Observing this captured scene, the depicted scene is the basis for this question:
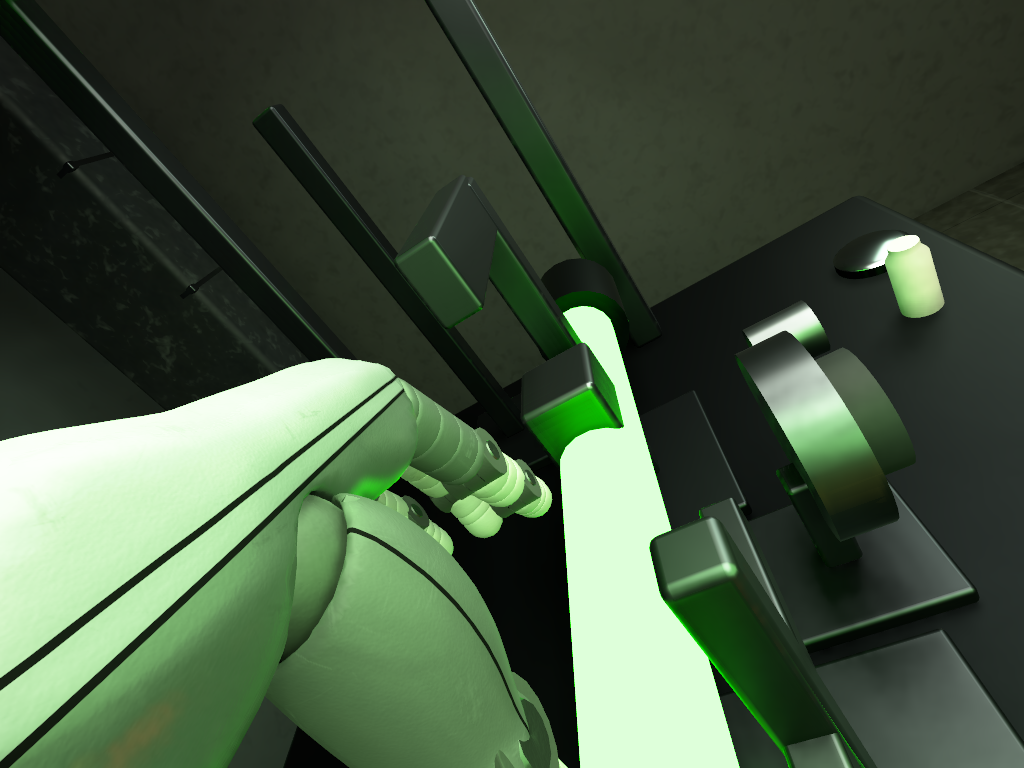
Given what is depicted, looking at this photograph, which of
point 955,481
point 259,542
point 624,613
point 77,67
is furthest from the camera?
point 77,67

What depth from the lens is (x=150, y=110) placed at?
209.9 centimetres

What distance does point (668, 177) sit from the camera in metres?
2.17

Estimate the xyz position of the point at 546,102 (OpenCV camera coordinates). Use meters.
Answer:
(0.126, -1.028, 2.046)

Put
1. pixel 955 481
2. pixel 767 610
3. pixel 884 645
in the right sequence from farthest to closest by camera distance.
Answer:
1. pixel 955 481
2. pixel 884 645
3. pixel 767 610

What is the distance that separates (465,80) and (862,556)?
2002mm

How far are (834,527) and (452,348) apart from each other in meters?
0.69

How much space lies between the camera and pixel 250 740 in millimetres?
1666

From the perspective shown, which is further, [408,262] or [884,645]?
[884,645]

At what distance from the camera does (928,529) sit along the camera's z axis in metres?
0.54

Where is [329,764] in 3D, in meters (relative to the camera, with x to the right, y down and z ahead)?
(-0.250, 0.521, 0.767)

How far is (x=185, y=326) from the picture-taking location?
4.815 ft

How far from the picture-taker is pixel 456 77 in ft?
6.60

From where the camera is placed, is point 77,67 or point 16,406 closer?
point 77,67

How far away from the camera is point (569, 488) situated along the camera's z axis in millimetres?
552

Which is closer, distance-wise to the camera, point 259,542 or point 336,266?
point 259,542

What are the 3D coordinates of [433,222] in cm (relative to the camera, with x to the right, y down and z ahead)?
(-6.3, -13.0, 45.1)

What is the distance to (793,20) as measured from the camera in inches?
74.59

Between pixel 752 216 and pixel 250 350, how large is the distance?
190.7cm

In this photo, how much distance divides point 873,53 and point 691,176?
27.21 inches

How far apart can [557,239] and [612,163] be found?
35.7 centimetres

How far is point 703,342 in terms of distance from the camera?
3.312ft

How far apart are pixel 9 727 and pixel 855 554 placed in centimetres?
64.0
